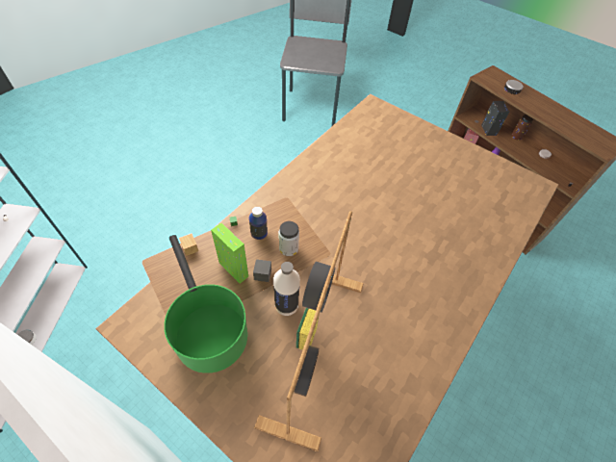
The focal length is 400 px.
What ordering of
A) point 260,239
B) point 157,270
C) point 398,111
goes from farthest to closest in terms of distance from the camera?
1. point 398,111
2. point 260,239
3. point 157,270

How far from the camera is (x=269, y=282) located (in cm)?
120.6

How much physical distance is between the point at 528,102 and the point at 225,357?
1964mm

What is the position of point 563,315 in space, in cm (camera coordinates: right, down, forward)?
(141.1, 46.5, 222.8)

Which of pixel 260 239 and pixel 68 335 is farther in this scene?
pixel 68 335

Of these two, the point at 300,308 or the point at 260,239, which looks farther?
the point at 260,239

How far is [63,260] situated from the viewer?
2.282 m

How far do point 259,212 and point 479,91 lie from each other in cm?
178.6

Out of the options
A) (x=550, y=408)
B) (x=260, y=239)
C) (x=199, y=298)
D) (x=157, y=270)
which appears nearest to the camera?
(x=199, y=298)

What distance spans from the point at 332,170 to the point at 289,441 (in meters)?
0.910

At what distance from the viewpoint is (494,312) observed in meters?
2.218

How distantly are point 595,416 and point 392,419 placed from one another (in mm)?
1539

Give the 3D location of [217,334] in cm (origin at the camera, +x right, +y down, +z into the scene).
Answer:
(-24.8, 28.2, 110.0)

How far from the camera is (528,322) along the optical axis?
2191 mm

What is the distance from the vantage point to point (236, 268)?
112.8 centimetres

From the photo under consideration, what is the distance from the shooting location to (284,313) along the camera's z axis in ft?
3.727

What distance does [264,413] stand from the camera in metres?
0.993

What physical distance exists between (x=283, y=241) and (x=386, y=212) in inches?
15.91

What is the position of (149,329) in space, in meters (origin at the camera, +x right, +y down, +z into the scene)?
(-0.434, 0.270, 1.105)

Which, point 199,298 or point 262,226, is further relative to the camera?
point 262,226

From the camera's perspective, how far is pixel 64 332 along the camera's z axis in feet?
6.689

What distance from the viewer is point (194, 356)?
1062 millimetres

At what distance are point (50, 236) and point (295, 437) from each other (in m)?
2.105
